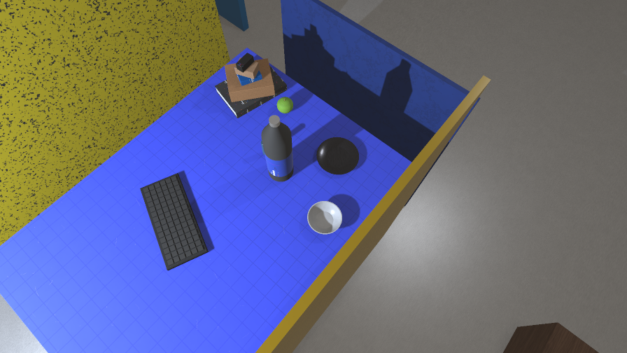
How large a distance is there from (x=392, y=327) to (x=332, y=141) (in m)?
1.053

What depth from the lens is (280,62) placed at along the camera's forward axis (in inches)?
99.33

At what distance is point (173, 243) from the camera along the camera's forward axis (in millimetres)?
1147

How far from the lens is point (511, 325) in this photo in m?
1.834

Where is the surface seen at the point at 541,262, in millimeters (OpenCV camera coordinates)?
(1224, 459, 1972)

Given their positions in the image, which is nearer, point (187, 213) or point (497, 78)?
point (187, 213)

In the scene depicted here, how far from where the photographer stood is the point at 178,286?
1109 mm

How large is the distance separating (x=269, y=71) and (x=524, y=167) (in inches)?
67.17

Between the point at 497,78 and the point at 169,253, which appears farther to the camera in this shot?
the point at 497,78

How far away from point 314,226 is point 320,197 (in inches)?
4.22

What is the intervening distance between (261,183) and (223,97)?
37.5cm

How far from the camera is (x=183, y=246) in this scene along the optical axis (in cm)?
114.6

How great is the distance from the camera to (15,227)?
1352mm

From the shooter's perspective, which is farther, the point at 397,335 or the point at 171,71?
the point at 397,335

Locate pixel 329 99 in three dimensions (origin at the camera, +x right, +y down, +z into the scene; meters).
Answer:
(0.078, -0.379, 1.822)

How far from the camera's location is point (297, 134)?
1.346m

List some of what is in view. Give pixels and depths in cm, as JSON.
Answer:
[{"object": "bottle", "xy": [278, 149], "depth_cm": 106.1}, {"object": "plate", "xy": [337, 155], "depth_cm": 130.6}, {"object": "box", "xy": [252, 87], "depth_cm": 132.0}]

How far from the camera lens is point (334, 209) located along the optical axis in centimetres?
120.5
